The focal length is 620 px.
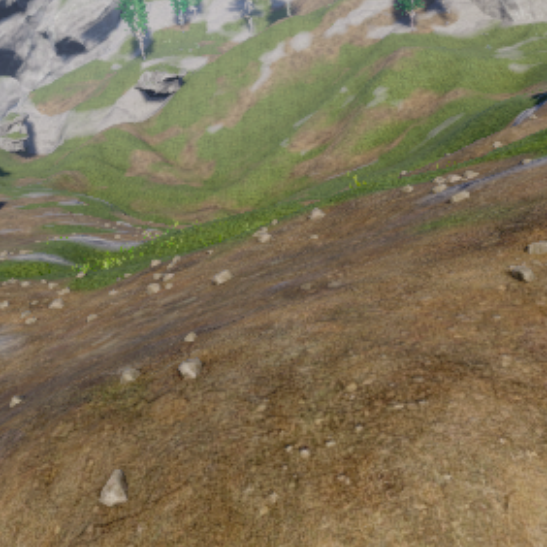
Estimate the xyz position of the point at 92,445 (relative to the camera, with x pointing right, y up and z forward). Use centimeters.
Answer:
(-137, -126, 466)

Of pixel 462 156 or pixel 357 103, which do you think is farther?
pixel 357 103

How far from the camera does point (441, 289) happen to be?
6.01m

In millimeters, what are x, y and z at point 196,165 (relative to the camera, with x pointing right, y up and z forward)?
(-8904, 12481, 69391)

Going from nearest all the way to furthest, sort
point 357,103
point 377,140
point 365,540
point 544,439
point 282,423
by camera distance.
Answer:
point 365,540, point 544,439, point 282,423, point 377,140, point 357,103

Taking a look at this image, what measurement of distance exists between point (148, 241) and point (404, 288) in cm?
2061

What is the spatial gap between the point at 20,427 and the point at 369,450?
329 cm

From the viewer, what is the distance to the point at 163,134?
74.4 metres

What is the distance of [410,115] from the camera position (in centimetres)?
6027

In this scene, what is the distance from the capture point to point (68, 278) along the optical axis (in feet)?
51.0

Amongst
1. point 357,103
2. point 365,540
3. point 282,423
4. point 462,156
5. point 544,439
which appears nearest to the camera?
point 365,540

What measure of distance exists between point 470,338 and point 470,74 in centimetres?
6337

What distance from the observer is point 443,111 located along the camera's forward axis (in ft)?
187

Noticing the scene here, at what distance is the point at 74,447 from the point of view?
478 centimetres

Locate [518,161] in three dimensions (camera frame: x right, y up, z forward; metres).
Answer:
(4.36, 2.06, 11.42)

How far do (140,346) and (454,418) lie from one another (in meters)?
4.13

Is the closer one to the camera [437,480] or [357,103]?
[437,480]

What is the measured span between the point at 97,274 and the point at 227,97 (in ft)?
212

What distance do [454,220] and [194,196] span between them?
53.8m

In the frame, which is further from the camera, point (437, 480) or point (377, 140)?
point (377, 140)

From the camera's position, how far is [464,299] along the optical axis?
571cm

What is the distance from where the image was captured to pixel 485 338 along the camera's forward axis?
4.98 metres

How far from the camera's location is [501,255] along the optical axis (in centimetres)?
656
